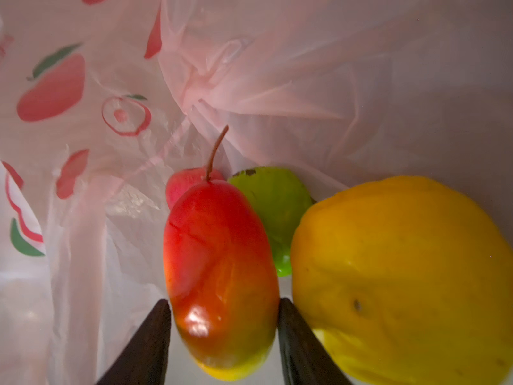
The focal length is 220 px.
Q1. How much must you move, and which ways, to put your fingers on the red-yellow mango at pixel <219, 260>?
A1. 0.002m left; 0.031m up; 0.004m back

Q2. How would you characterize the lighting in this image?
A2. Soft and rather dim

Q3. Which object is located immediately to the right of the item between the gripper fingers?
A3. A large yellow fruit-like object

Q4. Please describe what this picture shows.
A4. A red and yellow fruit-like item with a stem is positioned between two dark gripper fingers, with green, red and large yellow rounded items nearby and a translucent, pinkish plastic bag printed with red and green shapes around them.

